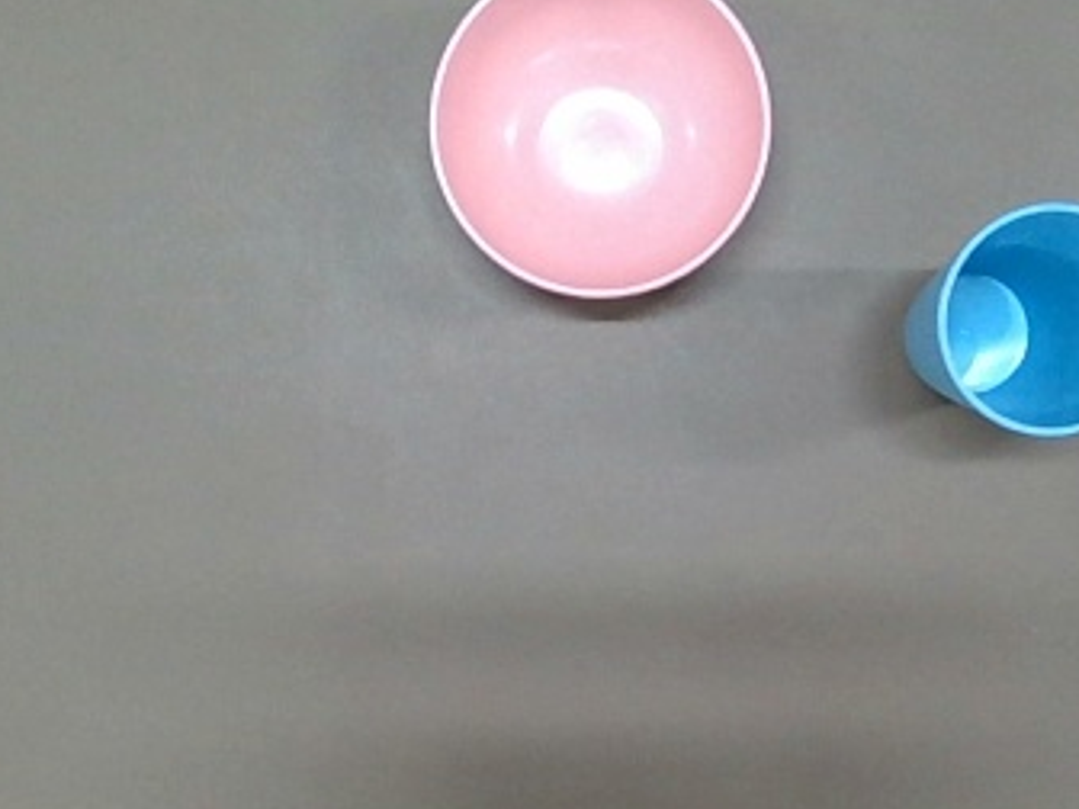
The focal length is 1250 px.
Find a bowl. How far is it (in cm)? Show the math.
Position in the image: (598, 91)
Opposite edges: (431, 123), (769, 123)
Size in the image = 769 - 431 = 338 px
Actual size ~ 13.7 cm
Depth = focal length * actual size / size in the image = 1250 * 13.7 / 338 = 50.7 cm
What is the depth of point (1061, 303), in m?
0.51
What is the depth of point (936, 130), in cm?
54.4
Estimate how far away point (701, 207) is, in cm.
52.2
